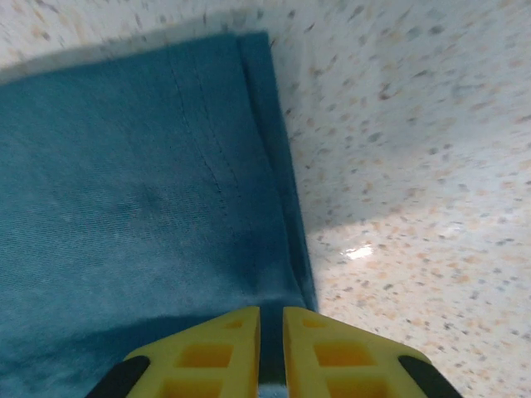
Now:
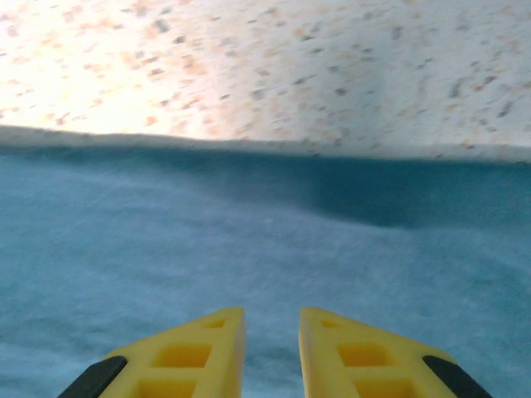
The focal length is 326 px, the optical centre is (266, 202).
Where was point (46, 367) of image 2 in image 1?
out of view
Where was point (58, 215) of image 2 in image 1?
out of view
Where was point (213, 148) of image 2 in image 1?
out of view
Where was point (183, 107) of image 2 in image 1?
out of view
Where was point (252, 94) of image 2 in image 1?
out of view
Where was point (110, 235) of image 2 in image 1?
out of view
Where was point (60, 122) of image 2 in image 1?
out of view
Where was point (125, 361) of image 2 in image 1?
on the gripper
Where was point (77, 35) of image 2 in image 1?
out of view
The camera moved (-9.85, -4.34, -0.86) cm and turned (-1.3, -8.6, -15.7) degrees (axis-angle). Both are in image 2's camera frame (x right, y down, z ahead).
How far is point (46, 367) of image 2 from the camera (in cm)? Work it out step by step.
Match in image 1: out of view, so can't triangulate
Depth ≈ 18.9 cm
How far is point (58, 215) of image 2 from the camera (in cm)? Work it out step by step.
Match in image 1: out of view, so can't triangulate
Depth ≈ 14.6 cm
